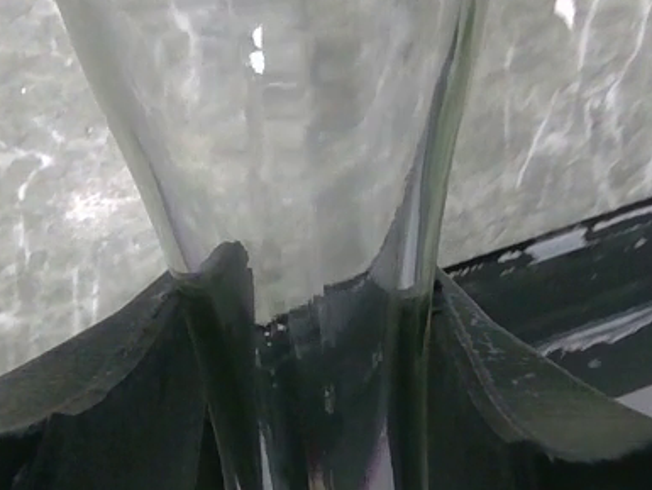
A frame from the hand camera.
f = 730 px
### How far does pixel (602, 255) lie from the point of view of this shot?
Pixel (602, 255) appears at a camera distance of 38.8 centimeters.

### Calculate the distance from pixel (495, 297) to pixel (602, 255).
The real-world distance between pixel (495, 297) and pixel (602, 255) is approximately 6.2 centimeters.

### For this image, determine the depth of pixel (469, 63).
Relative to the camera, pixel (469, 63) sits at a depth of 32.7 centimeters.

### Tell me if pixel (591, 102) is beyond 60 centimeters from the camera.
no

